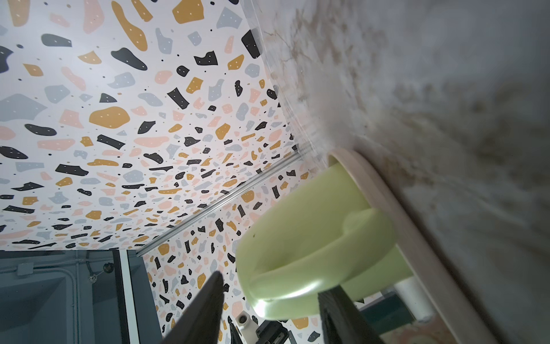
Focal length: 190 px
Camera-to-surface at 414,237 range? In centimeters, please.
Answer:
9.1
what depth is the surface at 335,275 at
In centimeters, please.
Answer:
7.3
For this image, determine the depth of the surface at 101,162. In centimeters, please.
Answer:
47.5
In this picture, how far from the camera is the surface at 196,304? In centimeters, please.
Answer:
7.1
